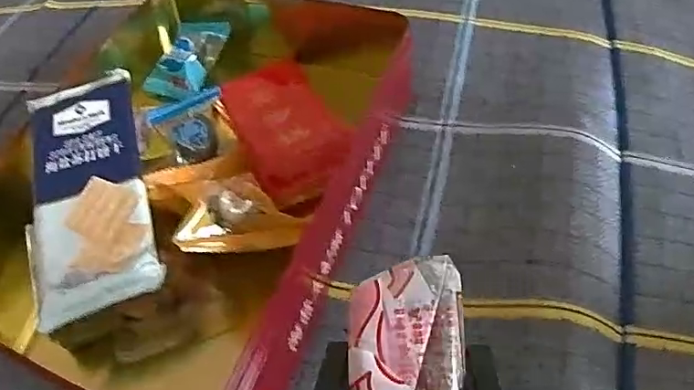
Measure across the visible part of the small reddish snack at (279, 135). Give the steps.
Real size: about 5.0 cm
Endpoints: (245, 151), (332, 111)
Size in the image = sqrt((332 - 245)^2 + (151 - 111)^2) = 96 px
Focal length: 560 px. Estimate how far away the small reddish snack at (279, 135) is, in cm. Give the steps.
Depth = focal length * real size / size in the image = 560 * 5.0 / 96 = 29.2 cm
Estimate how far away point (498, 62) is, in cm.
34.8
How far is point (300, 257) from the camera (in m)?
0.20
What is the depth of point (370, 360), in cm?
10.1
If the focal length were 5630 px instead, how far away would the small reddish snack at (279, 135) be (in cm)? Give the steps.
Depth = focal length * real size / size in the image = 5630 * 5.0 / 96 = 293.2 cm
